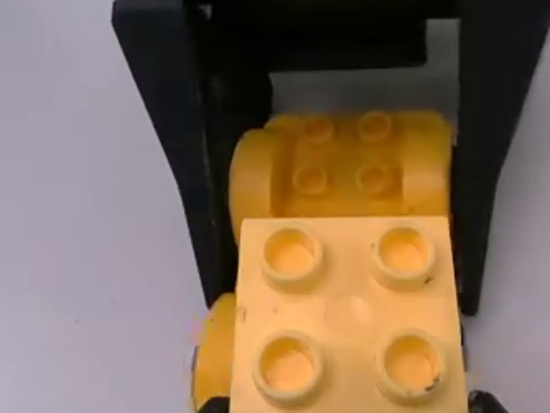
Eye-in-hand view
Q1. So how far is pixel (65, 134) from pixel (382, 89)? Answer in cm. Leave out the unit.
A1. 10.9

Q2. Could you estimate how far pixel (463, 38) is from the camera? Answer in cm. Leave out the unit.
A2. 12.8

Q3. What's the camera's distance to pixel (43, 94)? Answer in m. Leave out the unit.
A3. 0.240

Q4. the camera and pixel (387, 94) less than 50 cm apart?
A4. Yes

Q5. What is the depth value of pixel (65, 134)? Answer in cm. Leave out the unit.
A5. 22.9

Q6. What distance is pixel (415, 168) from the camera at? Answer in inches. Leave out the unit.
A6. 5.4

